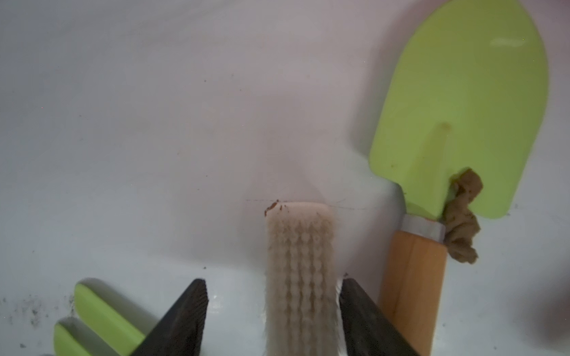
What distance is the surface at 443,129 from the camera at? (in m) 0.109 meters.
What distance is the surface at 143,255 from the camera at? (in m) 0.127 meters.
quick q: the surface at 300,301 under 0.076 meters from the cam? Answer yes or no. No.
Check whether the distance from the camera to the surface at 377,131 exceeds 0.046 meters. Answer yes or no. Yes.
